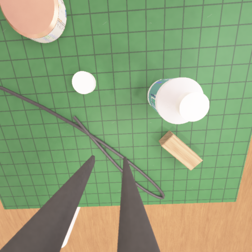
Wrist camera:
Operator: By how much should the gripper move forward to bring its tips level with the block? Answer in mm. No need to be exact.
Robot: 110 mm
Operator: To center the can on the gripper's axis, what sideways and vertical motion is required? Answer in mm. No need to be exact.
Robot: left: 113 mm, then up: 170 mm
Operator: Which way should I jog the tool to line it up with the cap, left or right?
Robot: left
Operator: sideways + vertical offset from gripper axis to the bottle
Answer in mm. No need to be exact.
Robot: right: 74 mm, then up: 63 mm
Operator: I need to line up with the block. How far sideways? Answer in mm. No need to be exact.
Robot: right: 123 mm
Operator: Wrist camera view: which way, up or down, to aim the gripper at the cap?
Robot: up
